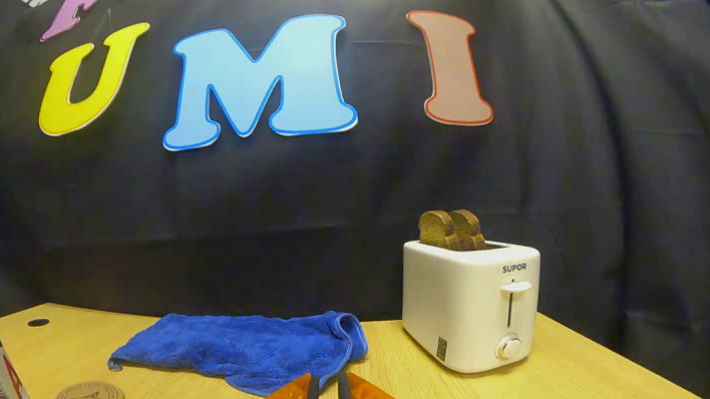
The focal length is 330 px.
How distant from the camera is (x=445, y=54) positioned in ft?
2.023

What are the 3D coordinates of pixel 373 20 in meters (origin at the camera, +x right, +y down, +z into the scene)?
(0.052, -0.443, 0.595)

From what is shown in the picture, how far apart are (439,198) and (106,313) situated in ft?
2.373

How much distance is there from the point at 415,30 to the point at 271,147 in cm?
43.9

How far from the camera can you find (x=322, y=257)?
20.57 inches

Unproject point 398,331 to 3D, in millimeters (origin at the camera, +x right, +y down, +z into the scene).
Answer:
(75, 237, 469)

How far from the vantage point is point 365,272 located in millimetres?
531

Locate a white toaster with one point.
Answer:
[470,302]

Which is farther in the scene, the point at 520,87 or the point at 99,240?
the point at 520,87

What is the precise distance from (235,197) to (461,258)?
370 mm

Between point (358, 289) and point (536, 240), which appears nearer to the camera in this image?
point (358, 289)

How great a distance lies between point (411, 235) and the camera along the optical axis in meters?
0.551

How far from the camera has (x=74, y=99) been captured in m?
0.469

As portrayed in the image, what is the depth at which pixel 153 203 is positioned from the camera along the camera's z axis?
0.485 m

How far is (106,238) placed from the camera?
1.535ft

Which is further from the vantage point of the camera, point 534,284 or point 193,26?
point 193,26

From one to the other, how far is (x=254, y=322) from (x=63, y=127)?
0.619 metres

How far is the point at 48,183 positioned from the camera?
1.477 ft
